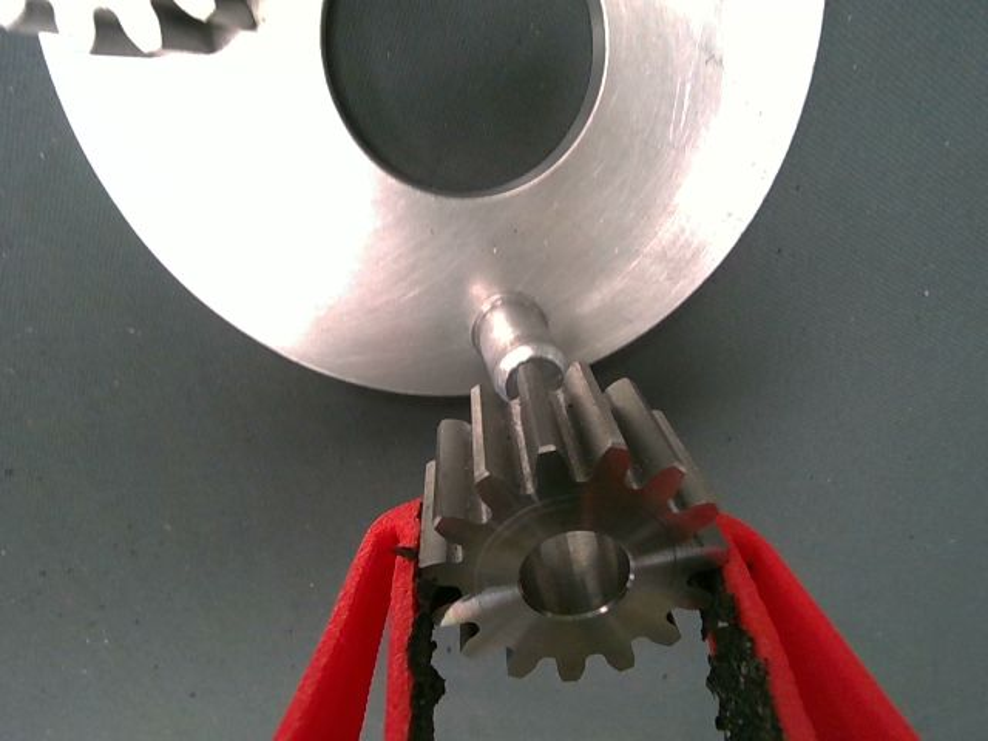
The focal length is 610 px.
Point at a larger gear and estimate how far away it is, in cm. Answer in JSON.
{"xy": [567, 510], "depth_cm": 7.5}
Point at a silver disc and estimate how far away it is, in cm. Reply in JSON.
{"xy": [224, 153], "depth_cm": 10.9}
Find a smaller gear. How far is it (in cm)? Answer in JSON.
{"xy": [101, 27], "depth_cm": 7.6}
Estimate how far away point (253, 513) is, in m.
0.152
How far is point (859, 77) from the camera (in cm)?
13.1
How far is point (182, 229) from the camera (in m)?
0.114
